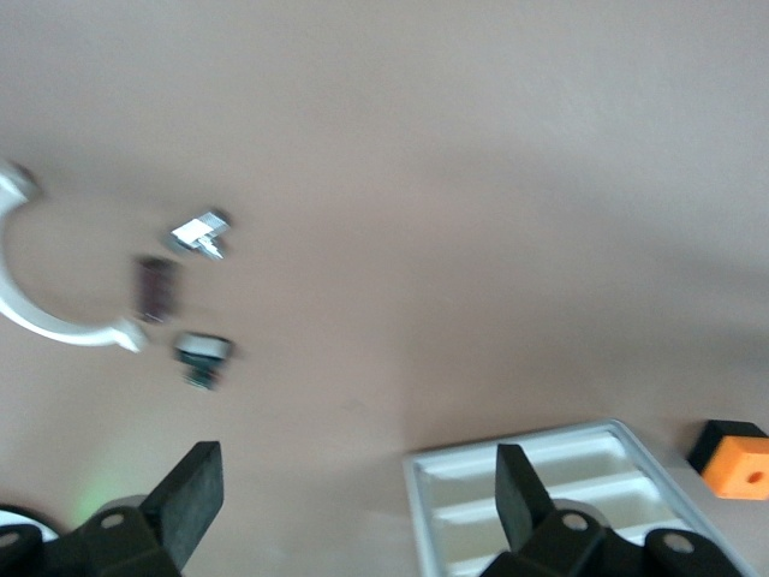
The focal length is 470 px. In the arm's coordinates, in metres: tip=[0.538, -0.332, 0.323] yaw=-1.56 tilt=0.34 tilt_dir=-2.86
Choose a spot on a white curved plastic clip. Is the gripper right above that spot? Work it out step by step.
White curved plastic clip: pixel (19, 189)
Where the gripper would land: (344, 225)
Gap right in the picture ≈ -0.283 m
Gap up in the picture ≈ 0.051 m
Picture right, in the arm's axes = (cos(yaw), sin(yaw)) = (cos(-1.56), sin(-1.56)) = (0.011, -1.000)
Picture up, in the arm's axes = (-sin(yaw), cos(yaw)) = (1.000, 0.011)
Move = gap right × picture right + gap up × picture up = -0.283 × (0.011, -1.000) + 0.051 × (1.000, 0.011) = (0.048, 0.284) m
Target = tip + move = (0.538, -0.332) + (0.048, 0.284) = (0.586, -0.048) m
Distance to move = √(0.048² + 0.284²) = 0.288 m
Lined up (within 0.02 m)? 0.288 ≥ 0.02, so no
